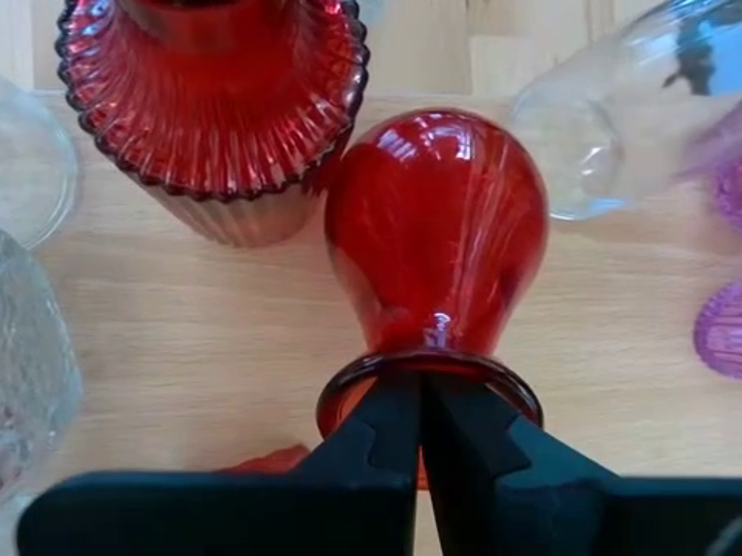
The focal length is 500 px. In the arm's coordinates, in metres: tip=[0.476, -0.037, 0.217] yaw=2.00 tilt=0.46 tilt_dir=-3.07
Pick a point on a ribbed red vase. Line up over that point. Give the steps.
Ribbed red vase: at (217, 107)
Spot straight below the gripper: (360, 352)
Error right in the image ≈ -0.040 m
Error up in the image ≈ 0.049 m
Image right, in the arm's axes = (cos(yaw), sin(yaw)) = (cos(2.00), sin(2.00)) = (-0.416, 0.909)
Image up, in the arm's axes = (-sin(yaw), cos(yaw)) = (-0.909, -0.416)
Move = error right × image right + error up × image up = -0.040 × (-0.416, 0.909) + 0.049 × (-0.909, -0.416) = (-0.028, -0.057) m
Target = tip + move = (0.476, -0.037) + (-0.028, -0.057) = (0.448, -0.094) m
Length of the move = √((-0.028)² + (-0.057)²) = 0.064 m
Lined up to begin with (within 0.02 m)? 0.064 ≥ 0.02, so no
